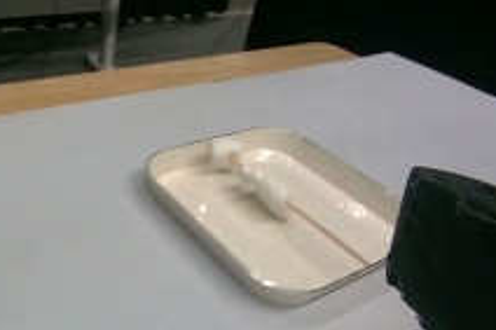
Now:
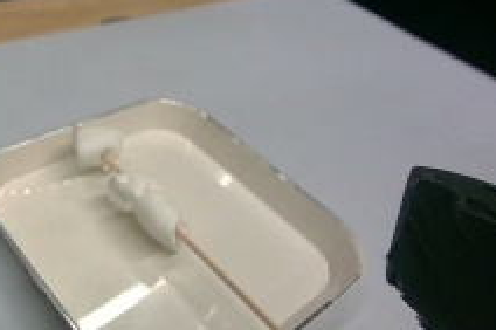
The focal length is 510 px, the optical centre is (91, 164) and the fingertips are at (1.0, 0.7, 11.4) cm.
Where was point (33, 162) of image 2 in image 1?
[181, 162]
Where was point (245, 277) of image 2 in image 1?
[341, 239]
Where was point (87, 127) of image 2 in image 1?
[218, 139]
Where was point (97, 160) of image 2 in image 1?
[225, 161]
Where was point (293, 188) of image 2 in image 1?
[374, 186]
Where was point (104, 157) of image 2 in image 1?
[231, 159]
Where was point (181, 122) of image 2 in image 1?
[284, 144]
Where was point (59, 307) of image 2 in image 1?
[213, 235]
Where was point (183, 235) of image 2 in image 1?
[293, 205]
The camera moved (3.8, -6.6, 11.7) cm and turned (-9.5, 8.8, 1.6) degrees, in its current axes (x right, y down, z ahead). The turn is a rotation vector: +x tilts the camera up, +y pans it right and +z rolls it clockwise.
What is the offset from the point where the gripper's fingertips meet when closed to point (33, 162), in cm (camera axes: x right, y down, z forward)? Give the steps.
Same point in image 1: (181, 162)
Lens distortion: small
Without the rotation = (181, 162) rotated by (9.5, -8.8, -1.6) degrees = (101, 76)
Shift in y = 76 - 162 = -86 px
Pixels from centre = 76 - 164 = -88 px
Depth = (focal length * move down - pixels from centre * move ahead) / shift = (510 * (-6.6) - (-88) * 11.7) / (-86) = (-3366 - (-1029.6)) / (-86) = -2336.4 / (-86) = 27.2 cm
Right of the camera = (x - centre x) * depth / focal length = (33 - 91) * 27.2 / 510 = -3.1 cm
Down from the camera = (y - centre y) * depth / focal length = (162 - 164) * 27.2 / 510 = -0.1 cm
Offset = (right, down, depth) - fingertips = (-3.1, -0.1, 27.2) - (1.0, 0.7, 11.4) = (-4.1, -0.8, 15.8) cm
Would the fingertips close on that exact spot? no
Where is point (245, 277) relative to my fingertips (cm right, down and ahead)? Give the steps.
Same point in image 1: (341, 239)
Lens distortion: small
Without the rotation = (341, 239) rotated by (9.5, -8.8, -1.6) degrees = (249, 146)
Shift in y = 146 - 277 = -131 px
Pixels from centre = 146 - 164 = -18 px
Depth = (focal length * move down - pixels from centre * move ahead) / shift = (510 * (-6.6) - (-18) * 11.7) / (-131) = (-3366 - (-210.6)) / (-131) = -3155.4 / (-131) = 24.1 cm
Right of the camera = (x - centre x) * depth / focal length = (245 - 91) * 24.1 / 510 = 7.3 cm
Down from the camera = (y - centre y) * depth / focal length = (277 - 164) * 24.1 / 510 = 5.3 cm
Offset = (right, down, depth) - fingertips = (7.3, 5.3, 24.1) - (1.0, 0.7, 11.4) = (6.3, 4.6, 12.7) cm
Would the fingertips close on that exact spot? no
